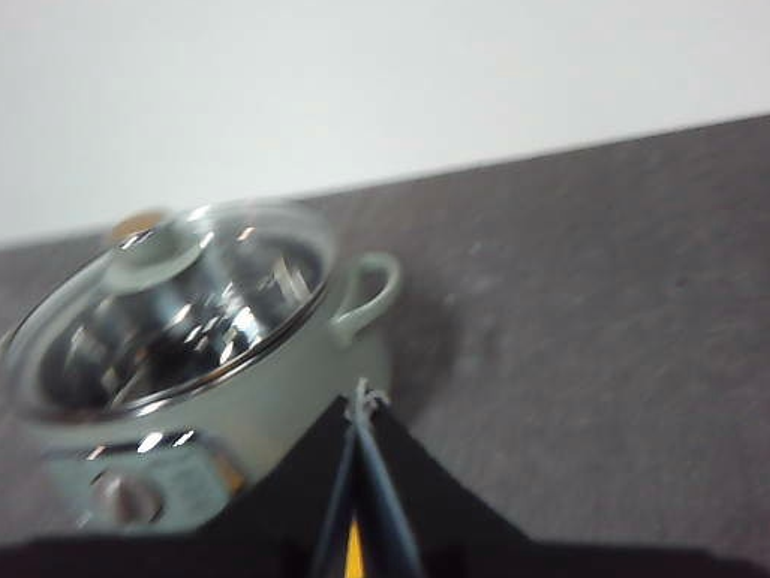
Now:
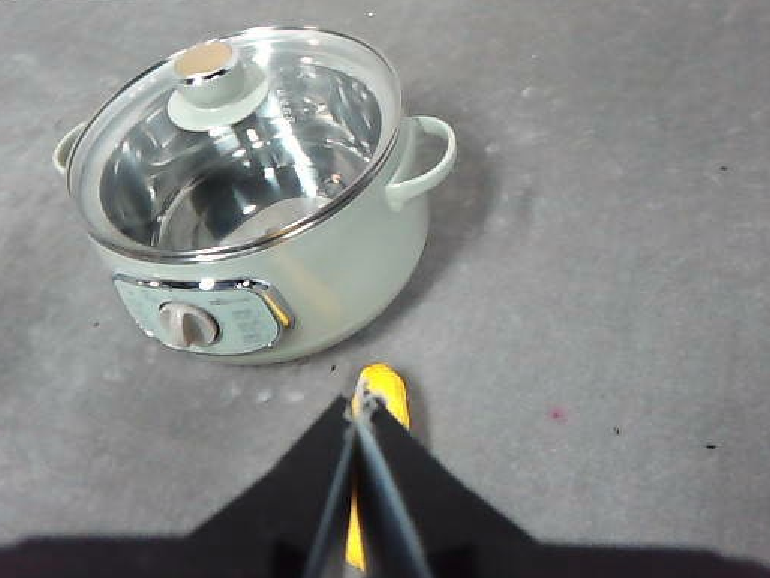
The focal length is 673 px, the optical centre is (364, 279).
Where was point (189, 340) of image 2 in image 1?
[127, 519]
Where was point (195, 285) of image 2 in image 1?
[134, 448]
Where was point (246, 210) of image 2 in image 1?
hidden
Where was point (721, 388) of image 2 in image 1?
[739, 496]
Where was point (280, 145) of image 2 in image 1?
[234, 317]
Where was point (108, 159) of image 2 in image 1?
[51, 343]
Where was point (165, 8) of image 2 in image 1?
hidden
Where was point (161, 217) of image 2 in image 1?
[109, 402]
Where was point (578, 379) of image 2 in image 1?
[580, 511]
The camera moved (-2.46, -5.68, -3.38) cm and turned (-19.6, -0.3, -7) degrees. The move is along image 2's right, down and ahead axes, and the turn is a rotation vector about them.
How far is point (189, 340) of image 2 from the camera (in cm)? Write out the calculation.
In image 1: (127, 519)
Lens distortion: small
Corrected for the turn = (127, 519) rotated by (19.6, 0.3, 7) degrees = (131, 251)
Parallax in y = 251 - 340 = -89 px
Pixels from centre = 251 - 279 = -28 px
Depth = (focal length * move down - pixels from centre * move ahead) / parallax = (673 * (-5.68) - (-28) * (-3.38)) / (-89) = (-3822.64 - 94.64) / (-89) = -3917.28 / (-89) = 44.0 cm
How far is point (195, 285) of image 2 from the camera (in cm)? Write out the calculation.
In image 1: (134, 448)
Lens distortion: small
Corrected for the turn = (134, 448) rotated by (19.6, 0.3, 7) degrees = (138, 186)
Parallax in y = 186 - 285 = -99 px
Pixels from centre = 186 - 279 = -93 px
Depth = (focal length * move down - pixels from centre * move ahead) / parallax = (673 * (-5.68) - (-93) * (-3.38)) / (-99) = (-3822.64 - 314.34) / (-99) = -4136.98 / (-99) = 41.8 cm
